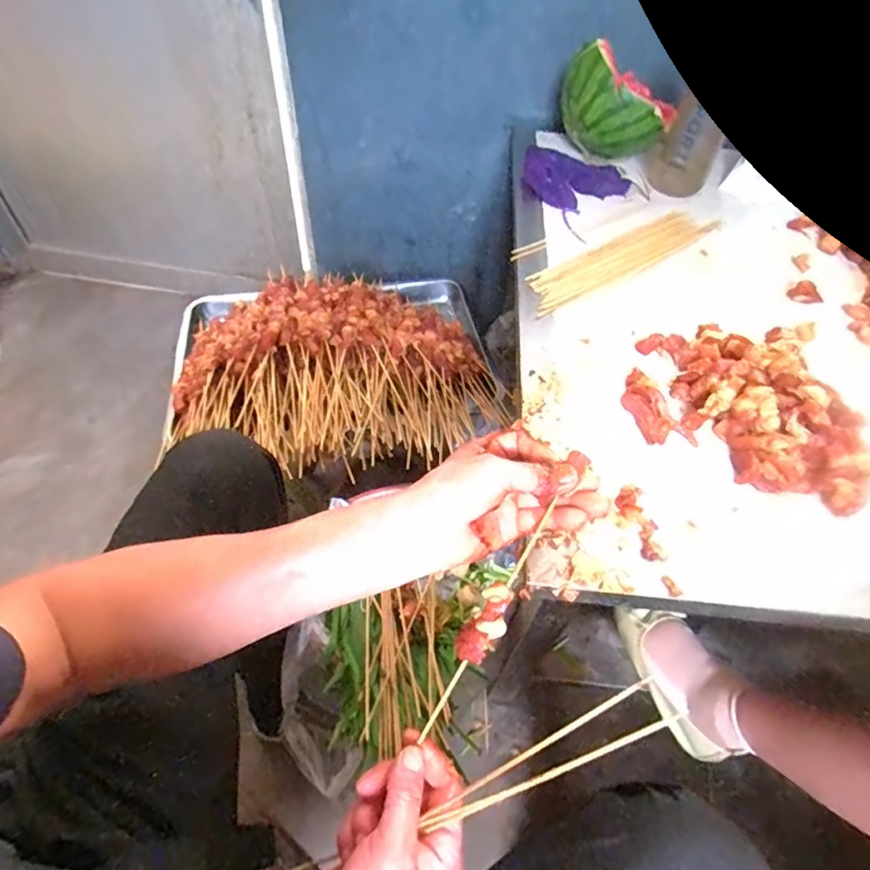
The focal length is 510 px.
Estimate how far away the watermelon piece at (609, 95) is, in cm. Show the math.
Opposite edges: (571, 58), (656, 143)
Physical size ~ 17.9 cm
Size in the image = sqrt((656 - 571)**2 + (143 - 58)**2) = 120 px
Distance = focal length * physical size / size in the image = 510 * 17.9 / 120 = 76.1 cm
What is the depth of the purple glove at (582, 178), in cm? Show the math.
Opposite edges: (523, 162), (628, 191)
Physical size ~ 16.1 cm
Size in the image = sqrt((628 - 523)**2 + (191 - 162)**2) = 109 px
Distance = focal length * physical size / size in the image = 510 * 16.1 / 109 = 75.3 cm
